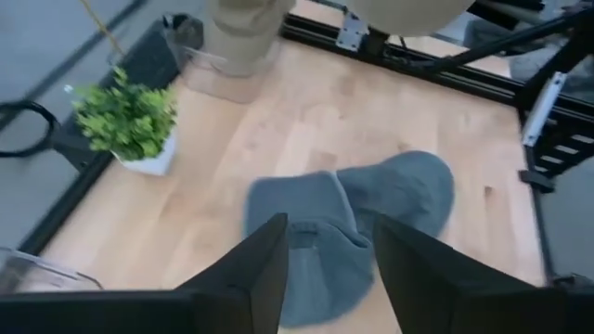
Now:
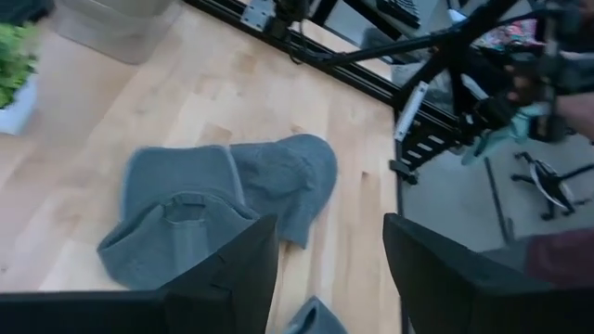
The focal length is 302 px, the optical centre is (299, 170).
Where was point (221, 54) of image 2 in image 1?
[320, 80]
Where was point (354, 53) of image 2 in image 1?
[460, 55]
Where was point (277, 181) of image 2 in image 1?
[387, 204]
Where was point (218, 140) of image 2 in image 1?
[324, 165]
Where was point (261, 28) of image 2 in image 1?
[356, 47]
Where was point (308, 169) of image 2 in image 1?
[422, 189]
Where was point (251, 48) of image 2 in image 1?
[349, 70]
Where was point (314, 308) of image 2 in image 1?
out of view
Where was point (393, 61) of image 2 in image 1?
[506, 53]
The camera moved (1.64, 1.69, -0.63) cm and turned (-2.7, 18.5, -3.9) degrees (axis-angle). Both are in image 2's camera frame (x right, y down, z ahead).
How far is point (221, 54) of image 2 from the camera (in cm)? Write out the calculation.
Match in image 1: (320, 80)
Lens distortion: small
Corrected for the turn = (320, 80) rotated by (2.7, -18.5, 3.9) degrees = (227, 60)
Parallax in x = 227 - 221 = 6 px, too small to triangulate
Depth ≈ 62.9 cm
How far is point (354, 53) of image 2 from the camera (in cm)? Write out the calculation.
Match in image 1: (460, 55)
Lens distortion: small
Corrected for the turn = (460, 55) rotated by (2.7, -18.5, 3.9) degrees = (358, 59)
Parallax in y = 59 - 53 = 6 px, too small to triangulate
Depth ≈ 71.4 cm
